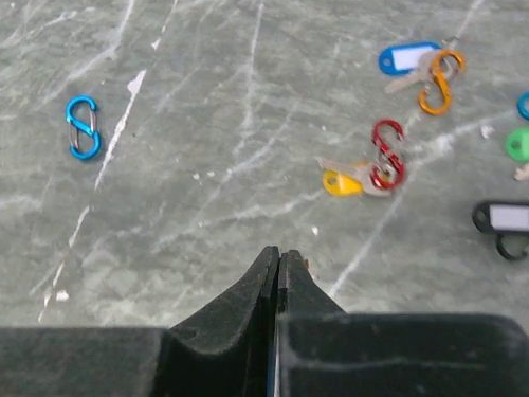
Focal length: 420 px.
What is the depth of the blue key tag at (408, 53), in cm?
31.5
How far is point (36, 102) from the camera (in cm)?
32.0
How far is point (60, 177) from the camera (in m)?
0.303
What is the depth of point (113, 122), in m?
0.312
